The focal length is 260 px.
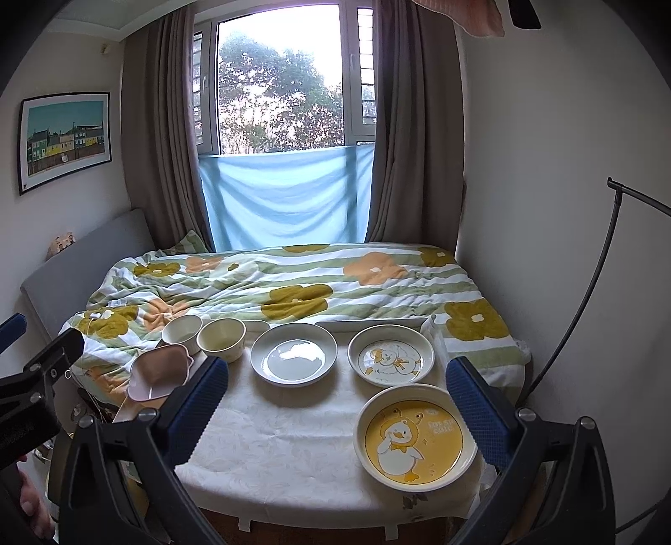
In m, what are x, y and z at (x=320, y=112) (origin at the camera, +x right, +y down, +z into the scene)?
(-0.102, -1.071, 1.335)

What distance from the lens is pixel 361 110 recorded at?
1296 mm

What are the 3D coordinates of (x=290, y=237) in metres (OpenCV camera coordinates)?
(-0.311, -0.324, 1.709)

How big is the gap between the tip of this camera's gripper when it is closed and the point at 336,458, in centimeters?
30.9

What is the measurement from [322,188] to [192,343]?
130.9 cm

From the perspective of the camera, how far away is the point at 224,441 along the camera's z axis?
337 mm

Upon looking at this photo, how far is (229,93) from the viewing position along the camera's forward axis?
1.226m

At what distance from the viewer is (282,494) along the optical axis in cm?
27.6

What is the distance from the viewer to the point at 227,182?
149.8 cm

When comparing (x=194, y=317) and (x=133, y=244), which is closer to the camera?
(x=194, y=317)

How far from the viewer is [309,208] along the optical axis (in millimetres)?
1617

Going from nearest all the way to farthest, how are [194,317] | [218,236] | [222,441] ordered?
[222,441], [194,317], [218,236]

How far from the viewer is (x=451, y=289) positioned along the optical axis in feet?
3.456

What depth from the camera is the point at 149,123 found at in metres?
1.090

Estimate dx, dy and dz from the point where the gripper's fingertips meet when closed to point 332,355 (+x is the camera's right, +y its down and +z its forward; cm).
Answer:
(-1.0, 10.6, 38.5)

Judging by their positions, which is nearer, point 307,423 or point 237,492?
point 237,492

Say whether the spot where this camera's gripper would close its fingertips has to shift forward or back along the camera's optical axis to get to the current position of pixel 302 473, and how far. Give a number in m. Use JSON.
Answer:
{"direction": "forward", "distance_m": 0.180}

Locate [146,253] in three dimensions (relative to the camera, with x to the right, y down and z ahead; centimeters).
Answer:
(-120.8, -20.2, 130.1)

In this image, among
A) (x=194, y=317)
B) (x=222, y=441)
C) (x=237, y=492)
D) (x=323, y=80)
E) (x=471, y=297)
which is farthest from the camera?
(x=323, y=80)

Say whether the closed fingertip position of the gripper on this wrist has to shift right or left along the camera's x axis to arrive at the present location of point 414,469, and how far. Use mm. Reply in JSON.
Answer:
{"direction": "right", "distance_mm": 113}

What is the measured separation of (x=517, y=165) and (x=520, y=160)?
0.097 ft

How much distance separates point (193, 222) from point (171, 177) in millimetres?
356

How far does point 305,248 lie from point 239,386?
1057 mm

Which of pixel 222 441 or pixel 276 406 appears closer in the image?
pixel 222 441

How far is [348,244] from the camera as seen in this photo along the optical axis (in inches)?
56.89

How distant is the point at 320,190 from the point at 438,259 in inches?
33.18

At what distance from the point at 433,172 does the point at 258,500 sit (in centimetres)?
152.0
